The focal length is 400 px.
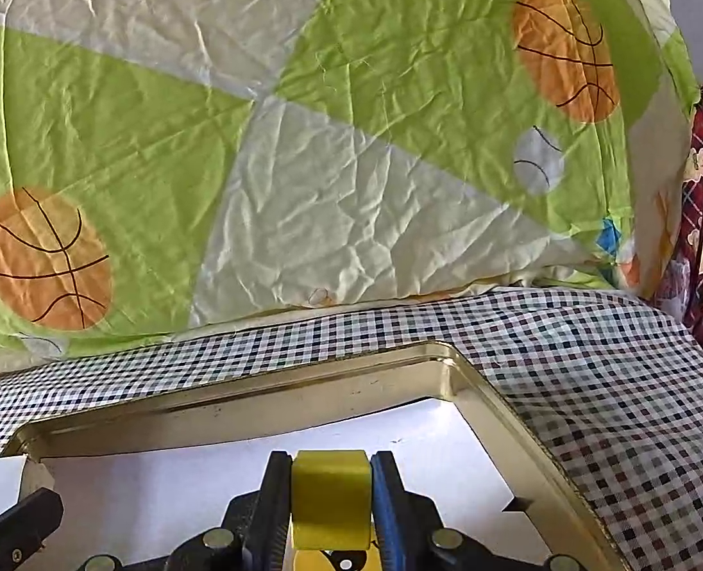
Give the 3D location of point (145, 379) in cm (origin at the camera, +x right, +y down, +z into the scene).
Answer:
(-18.7, 7.9, 31.5)

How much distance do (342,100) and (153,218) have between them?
0.616 ft

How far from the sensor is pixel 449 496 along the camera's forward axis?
16.7cm

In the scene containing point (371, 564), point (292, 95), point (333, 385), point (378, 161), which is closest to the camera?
point (371, 564)

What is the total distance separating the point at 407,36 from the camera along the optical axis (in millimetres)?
296

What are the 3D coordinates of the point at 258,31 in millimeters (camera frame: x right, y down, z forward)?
(-72, -219, 275)

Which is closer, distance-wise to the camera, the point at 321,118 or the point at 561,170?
the point at 321,118

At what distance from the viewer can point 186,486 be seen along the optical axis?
18.8 centimetres

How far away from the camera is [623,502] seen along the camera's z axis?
14.8 centimetres

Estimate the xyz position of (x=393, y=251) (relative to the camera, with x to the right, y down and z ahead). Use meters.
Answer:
(0.038, -0.031, 0.356)

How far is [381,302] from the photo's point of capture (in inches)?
14.89

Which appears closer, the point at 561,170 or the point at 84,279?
the point at 84,279

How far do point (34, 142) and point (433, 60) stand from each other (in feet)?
1.19

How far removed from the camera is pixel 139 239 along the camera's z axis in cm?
31.2

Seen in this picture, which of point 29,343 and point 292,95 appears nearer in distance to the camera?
point 292,95

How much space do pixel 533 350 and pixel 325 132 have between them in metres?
0.24

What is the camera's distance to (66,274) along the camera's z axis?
0.30 meters

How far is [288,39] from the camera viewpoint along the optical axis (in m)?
0.28

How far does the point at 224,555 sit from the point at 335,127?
31.5cm

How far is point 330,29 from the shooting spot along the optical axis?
0.936 feet

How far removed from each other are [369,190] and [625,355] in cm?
25.9

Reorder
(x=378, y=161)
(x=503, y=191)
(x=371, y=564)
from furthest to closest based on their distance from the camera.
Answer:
(x=503, y=191)
(x=378, y=161)
(x=371, y=564)

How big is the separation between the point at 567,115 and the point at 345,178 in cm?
23.9
